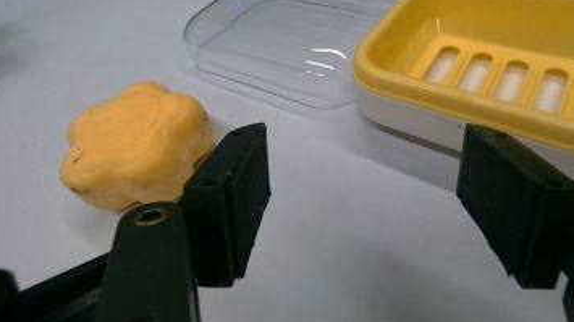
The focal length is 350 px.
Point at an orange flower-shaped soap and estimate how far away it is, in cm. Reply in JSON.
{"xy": [133, 144], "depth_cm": 14.4}
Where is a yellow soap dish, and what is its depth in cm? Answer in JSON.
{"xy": [558, 80], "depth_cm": 16.8}
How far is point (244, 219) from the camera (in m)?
0.077
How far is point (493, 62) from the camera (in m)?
0.179
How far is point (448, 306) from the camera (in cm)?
11.8
